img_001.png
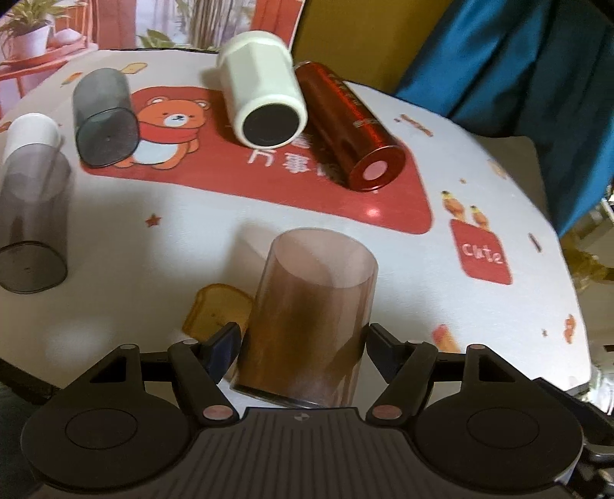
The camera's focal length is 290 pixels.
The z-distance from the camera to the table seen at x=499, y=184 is 37.2 cm.
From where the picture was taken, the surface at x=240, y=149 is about 24.7 cm away.
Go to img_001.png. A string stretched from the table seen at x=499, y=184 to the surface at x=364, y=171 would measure 29.9 cm.
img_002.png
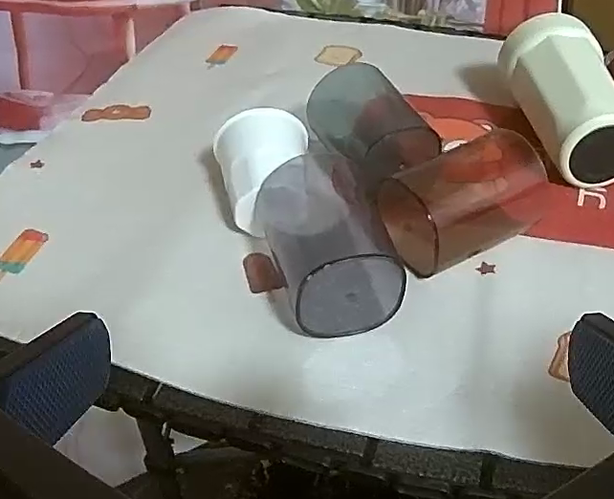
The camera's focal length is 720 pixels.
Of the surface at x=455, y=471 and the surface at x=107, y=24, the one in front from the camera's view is the surface at x=455, y=471.
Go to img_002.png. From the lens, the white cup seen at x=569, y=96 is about 46.2 cm away.
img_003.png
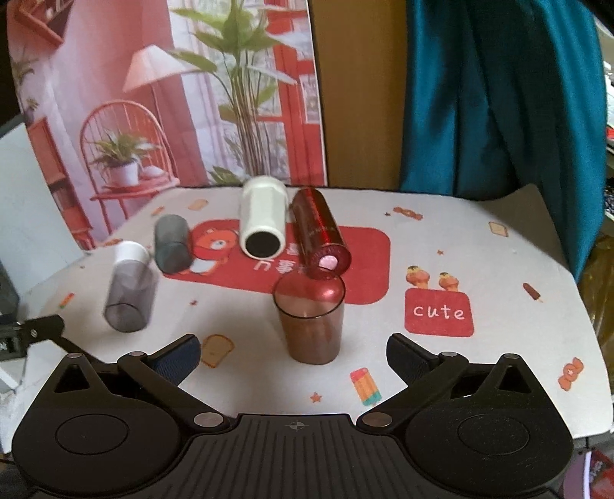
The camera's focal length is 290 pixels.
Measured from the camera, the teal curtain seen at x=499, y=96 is 29.9 cm away.
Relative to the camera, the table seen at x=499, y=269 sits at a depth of 35.5 cm.
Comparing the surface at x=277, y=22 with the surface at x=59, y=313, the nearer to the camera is the surface at x=59, y=313.
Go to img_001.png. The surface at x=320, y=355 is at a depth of 11.3 cm.
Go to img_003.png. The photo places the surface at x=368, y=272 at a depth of 38.7 cm.
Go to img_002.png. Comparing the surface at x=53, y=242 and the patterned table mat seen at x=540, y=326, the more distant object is the surface at x=53, y=242.
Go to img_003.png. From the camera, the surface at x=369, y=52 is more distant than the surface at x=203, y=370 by 13.8 cm.
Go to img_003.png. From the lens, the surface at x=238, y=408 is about 26.2 cm away.
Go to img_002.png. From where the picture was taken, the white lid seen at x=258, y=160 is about 43.1 cm away.
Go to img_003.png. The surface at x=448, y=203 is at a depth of 50.1 cm.
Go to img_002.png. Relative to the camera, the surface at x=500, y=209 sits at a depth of 41.0 cm.
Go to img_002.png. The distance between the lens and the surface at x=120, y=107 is 58.1 cm.
